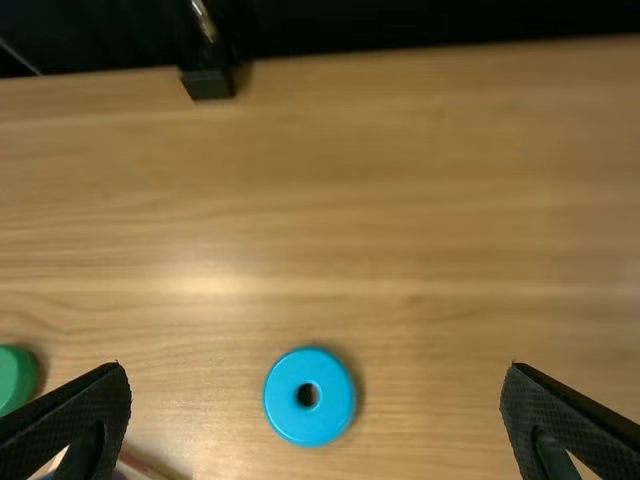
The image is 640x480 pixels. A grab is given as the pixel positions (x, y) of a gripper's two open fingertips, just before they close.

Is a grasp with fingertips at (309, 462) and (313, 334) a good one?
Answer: Yes

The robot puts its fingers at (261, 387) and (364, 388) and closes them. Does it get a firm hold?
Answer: Yes

